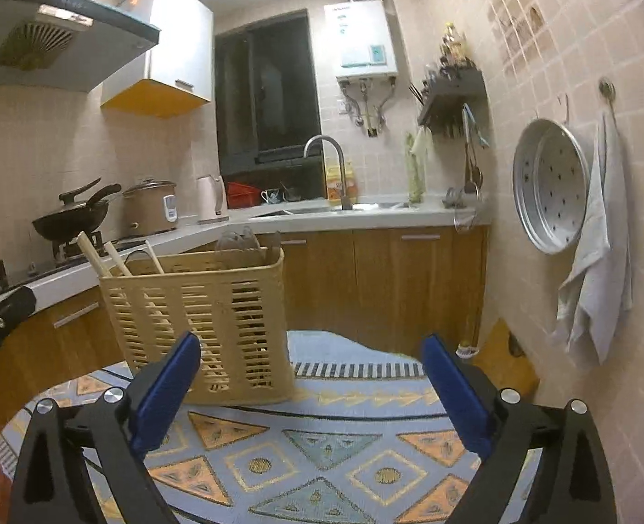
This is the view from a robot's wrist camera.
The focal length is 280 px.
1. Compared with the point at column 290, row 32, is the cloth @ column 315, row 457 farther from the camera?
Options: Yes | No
No
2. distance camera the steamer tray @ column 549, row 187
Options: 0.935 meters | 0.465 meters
0.465 meters
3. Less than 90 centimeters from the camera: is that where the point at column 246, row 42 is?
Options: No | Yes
No
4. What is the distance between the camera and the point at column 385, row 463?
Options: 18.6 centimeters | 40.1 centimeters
18.6 centimeters
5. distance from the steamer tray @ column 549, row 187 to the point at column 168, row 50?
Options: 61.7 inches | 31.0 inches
61.7 inches
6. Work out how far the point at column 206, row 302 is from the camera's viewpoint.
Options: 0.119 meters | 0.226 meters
0.226 meters
